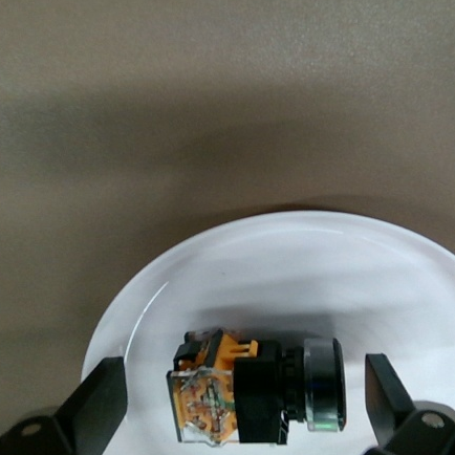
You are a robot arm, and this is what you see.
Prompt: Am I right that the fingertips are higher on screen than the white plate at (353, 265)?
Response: No.

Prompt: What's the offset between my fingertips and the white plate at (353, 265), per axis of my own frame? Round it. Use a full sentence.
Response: Measured from the fingertips in the gripper frame, the white plate at (353, 265) lies 0.04 meters to the right, 0.04 meters up and 0.01 meters forward.

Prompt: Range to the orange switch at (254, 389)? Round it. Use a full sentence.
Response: The distance between the lens and the orange switch at (254, 389) is 0.15 meters.

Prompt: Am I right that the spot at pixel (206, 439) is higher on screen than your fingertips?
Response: No.

